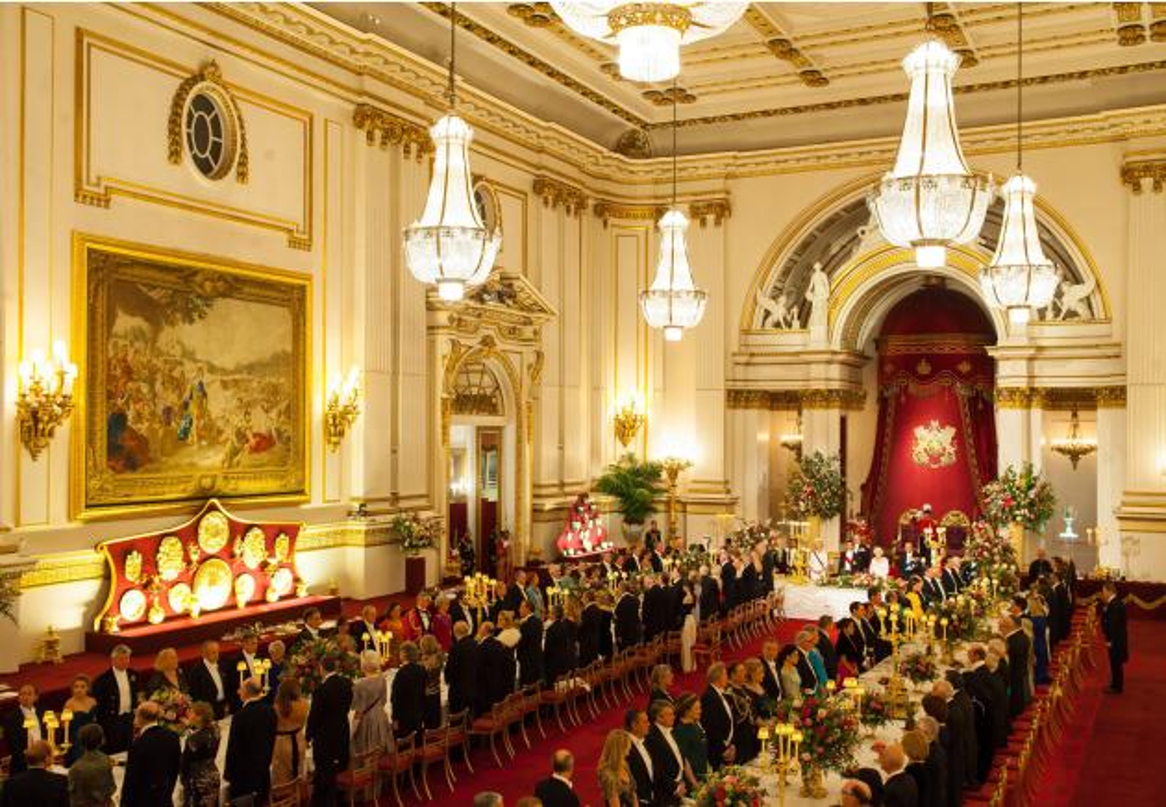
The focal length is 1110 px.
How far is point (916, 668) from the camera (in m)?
10.406
